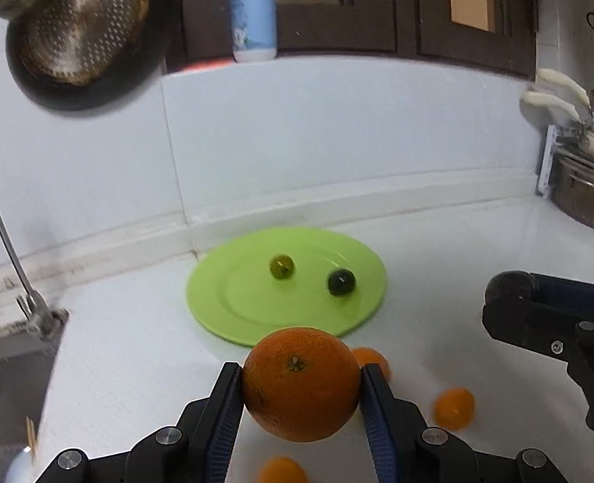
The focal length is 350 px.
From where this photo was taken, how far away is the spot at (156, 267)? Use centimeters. 44.4
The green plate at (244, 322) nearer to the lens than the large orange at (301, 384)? nope
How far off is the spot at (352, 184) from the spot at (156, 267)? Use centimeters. 30.7
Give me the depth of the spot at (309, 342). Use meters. 0.103
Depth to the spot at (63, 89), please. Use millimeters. 299
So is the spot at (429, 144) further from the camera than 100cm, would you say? nope
